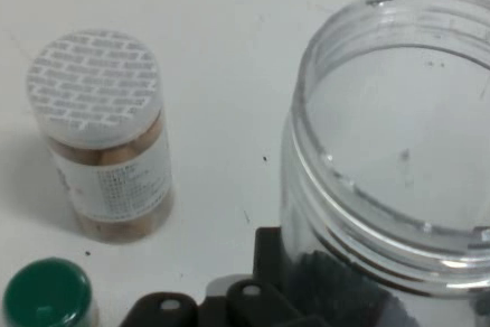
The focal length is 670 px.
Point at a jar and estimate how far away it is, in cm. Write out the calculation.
Position in the image: (93, 82)
Endpoints: (51, 155), (162, 115)
Size in the image = √((162 − 51)² + (155 − 115)²) = 118 px
Real size ≈ 5.8 cm
Depth = focal length × real size / size in the image = 670 × 5.8 / 118 = 32.9 cm
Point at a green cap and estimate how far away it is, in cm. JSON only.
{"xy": [48, 296], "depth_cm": 28.8}
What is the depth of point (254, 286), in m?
0.147
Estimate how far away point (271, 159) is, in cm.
45.6
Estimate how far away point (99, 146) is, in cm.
32.8
